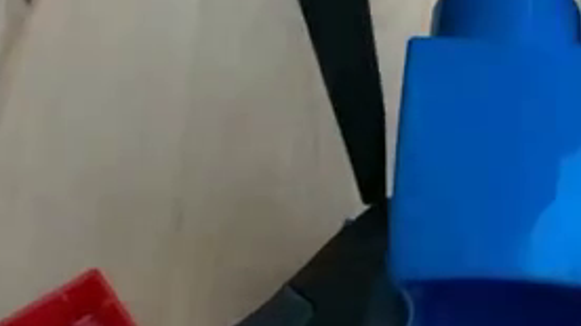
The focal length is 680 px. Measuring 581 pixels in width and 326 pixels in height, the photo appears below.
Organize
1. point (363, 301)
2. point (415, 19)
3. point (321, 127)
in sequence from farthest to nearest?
point (415, 19) > point (321, 127) > point (363, 301)

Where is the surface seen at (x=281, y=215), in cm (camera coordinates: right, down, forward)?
(-0.2, 1.4, 18.8)

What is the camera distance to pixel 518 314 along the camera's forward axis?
89mm

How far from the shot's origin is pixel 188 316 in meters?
0.170

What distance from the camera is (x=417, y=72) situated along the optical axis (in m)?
0.098

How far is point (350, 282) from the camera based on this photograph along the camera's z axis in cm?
7.7

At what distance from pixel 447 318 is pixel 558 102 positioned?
3.4cm

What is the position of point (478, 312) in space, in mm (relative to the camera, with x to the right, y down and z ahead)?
(25, 20, 90)

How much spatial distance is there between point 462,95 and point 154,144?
11.7 cm

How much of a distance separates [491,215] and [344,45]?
0.037 m

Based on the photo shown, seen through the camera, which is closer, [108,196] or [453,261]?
[453,261]

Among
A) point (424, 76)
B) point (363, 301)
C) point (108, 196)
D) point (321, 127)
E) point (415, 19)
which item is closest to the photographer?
point (363, 301)

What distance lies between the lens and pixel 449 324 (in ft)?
0.314

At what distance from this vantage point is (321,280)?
7.8 cm

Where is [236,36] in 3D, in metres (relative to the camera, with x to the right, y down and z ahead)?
(-0.016, -0.040, 0.221)

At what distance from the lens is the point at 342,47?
0.106 m

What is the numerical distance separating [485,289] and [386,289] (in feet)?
0.041

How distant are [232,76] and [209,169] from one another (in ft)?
0.111

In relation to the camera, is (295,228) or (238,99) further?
(238,99)

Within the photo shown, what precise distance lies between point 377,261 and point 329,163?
0.117 metres

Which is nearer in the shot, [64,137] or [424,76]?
[424,76]

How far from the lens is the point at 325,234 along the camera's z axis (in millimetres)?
187

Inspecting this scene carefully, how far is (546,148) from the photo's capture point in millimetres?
87
